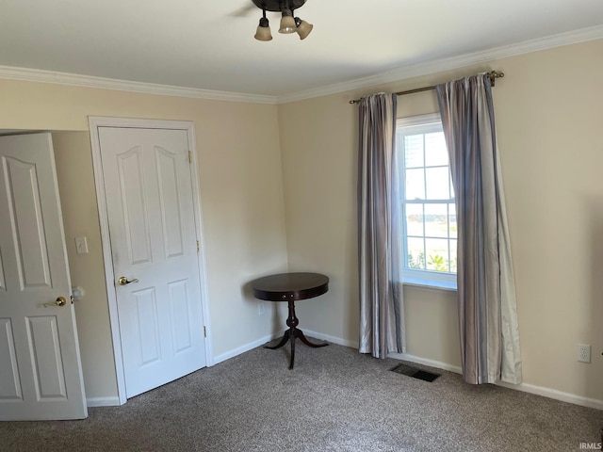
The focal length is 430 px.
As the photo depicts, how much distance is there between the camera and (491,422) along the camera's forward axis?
272cm

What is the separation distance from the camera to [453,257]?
343 centimetres

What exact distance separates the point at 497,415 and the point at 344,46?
8.36 ft

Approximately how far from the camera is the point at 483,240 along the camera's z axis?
2996 mm

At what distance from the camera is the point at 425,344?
11.7ft

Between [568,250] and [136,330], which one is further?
[136,330]

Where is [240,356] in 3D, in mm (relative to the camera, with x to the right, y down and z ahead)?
(-566, 1216, 4023)

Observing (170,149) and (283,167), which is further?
(283,167)

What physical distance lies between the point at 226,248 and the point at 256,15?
2300 mm

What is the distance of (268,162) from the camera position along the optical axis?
427 cm

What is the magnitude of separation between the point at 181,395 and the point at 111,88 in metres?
2.37

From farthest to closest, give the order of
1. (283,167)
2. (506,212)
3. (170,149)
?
(283,167), (170,149), (506,212)

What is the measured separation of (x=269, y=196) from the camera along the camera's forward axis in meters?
4.30

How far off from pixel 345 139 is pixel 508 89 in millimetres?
1376

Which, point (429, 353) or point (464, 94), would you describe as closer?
point (464, 94)

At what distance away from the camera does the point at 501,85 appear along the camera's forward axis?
2.93 metres

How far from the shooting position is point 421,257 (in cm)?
362

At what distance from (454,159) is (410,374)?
5.61 ft

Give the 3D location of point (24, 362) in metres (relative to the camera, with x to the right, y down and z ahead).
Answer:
(-1.96, 0.96, 3.04)

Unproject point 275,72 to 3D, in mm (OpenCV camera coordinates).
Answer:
(-191, -1138, 3191)

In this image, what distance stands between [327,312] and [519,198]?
205 cm

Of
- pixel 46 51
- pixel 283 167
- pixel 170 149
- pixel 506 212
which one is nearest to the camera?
pixel 46 51

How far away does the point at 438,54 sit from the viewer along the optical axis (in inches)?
117
